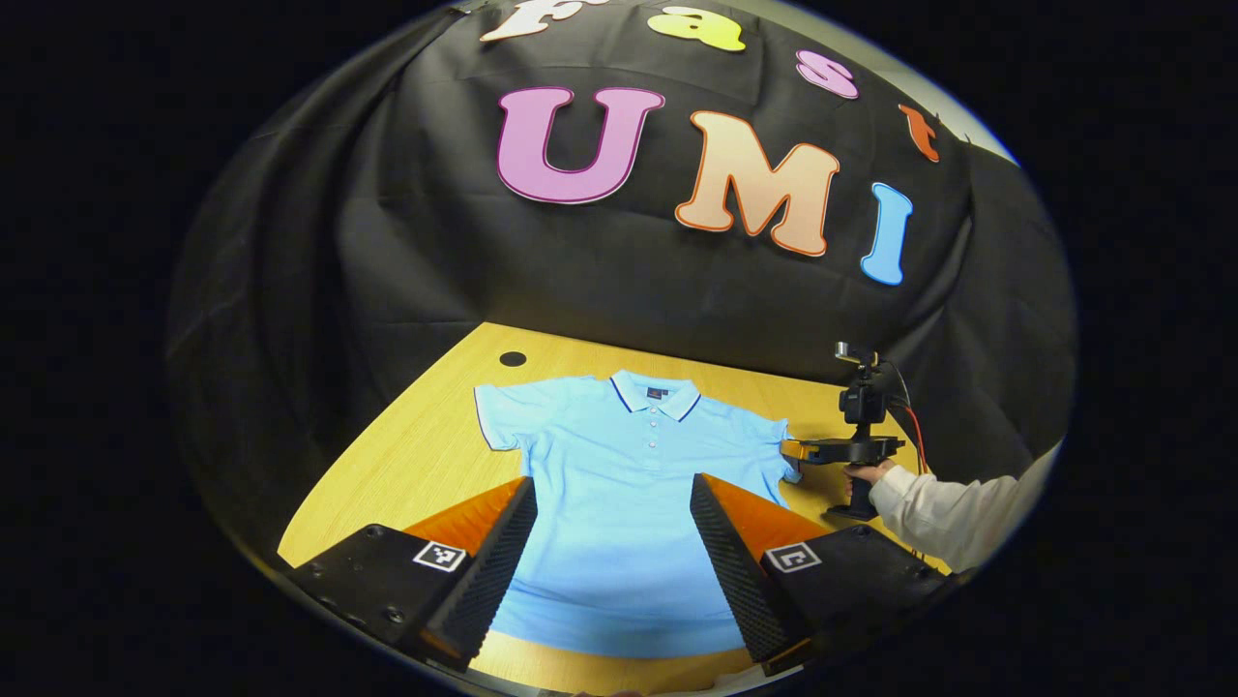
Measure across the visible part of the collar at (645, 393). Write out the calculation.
Actual size ≈ 14.1 cm
Edge pixels: (615, 389), (696, 402)
Apparent size = √((696 − 615)² + (402 − 389)²) = 82 px
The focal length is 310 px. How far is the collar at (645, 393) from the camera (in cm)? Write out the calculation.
Depth = focal length × actual size / apparent size = 310 × 14.1 / 82 = 53.3 cm
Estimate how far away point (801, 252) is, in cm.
50.7
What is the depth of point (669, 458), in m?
0.403
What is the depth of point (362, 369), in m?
0.658
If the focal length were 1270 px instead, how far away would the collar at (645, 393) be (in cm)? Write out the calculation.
Depth = focal length × actual size / apparent size = 1270 × 14.1 / 82 = 218.4 cm
